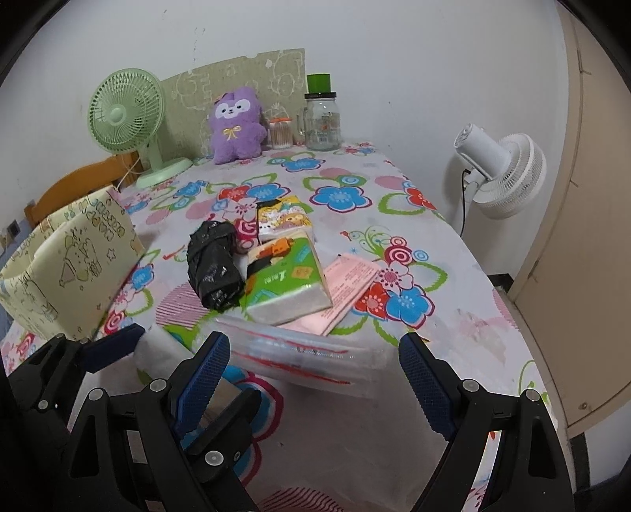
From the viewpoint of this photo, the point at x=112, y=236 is 7.5 inches away.
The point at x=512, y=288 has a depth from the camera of 38.5 inches.
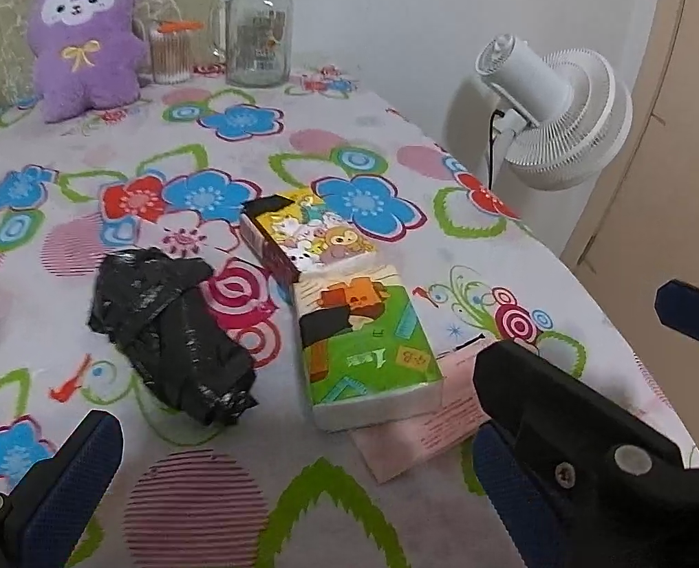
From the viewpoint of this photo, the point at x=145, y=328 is 6.4 inches away.
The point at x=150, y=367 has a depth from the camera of 6.3 inches.
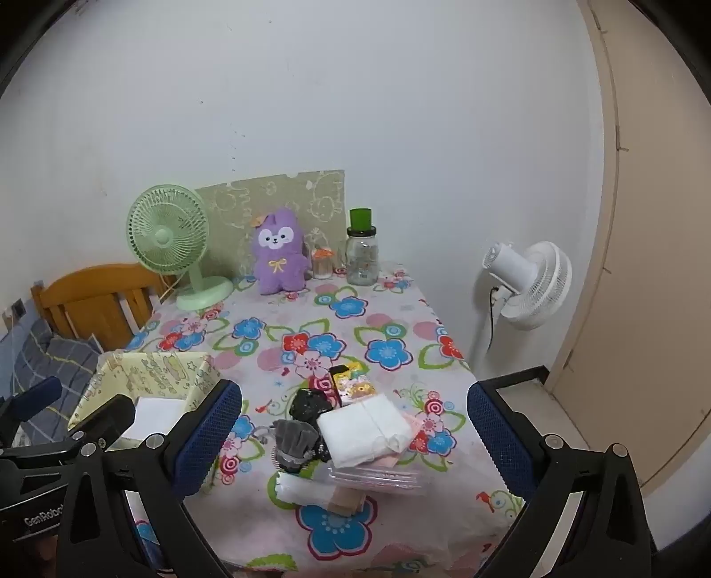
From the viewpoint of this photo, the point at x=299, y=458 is 10.3 inches away.
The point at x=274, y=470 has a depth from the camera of 10.8 inches.
